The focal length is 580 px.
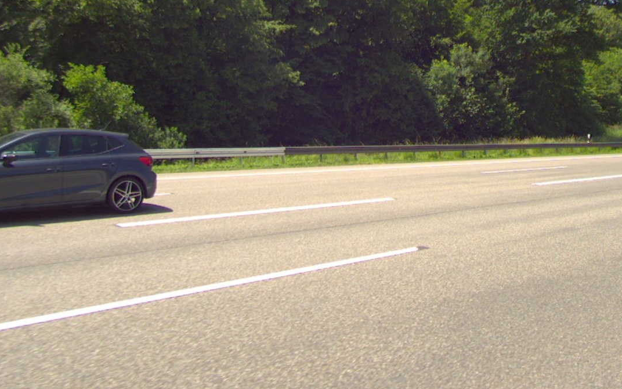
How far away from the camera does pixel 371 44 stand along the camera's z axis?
4144 centimetres

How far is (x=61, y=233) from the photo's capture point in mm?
8219

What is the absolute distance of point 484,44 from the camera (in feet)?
179

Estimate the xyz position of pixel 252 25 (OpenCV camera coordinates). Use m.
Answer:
(-3.55, -9.97, 34.64)

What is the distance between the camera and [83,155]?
436 inches

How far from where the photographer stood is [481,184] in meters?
15.5

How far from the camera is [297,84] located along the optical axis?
3478 centimetres

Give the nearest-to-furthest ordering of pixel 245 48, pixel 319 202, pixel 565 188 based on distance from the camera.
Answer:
pixel 319 202 < pixel 565 188 < pixel 245 48

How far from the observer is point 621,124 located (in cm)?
6977

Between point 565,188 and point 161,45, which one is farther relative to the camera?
point 161,45

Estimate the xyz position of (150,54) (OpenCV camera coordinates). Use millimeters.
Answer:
(-8262, -6948, 29548)

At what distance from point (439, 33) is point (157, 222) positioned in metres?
44.9

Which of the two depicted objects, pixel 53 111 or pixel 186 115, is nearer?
pixel 53 111

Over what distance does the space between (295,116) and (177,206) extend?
28.5 metres

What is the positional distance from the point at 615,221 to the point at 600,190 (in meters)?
5.56

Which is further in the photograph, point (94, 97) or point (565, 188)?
point (94, 97)

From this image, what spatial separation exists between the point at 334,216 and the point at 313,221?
23.1 inches

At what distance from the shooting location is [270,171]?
2013cm

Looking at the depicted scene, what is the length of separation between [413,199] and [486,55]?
4028 centimetres

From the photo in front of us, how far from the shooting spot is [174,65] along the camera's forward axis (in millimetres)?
31555

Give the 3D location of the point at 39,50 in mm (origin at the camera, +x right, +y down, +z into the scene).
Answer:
(-12234, -6233, 25956)

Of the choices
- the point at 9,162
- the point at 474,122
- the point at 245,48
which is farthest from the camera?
the point at 474,122

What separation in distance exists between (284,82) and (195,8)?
24.1ft
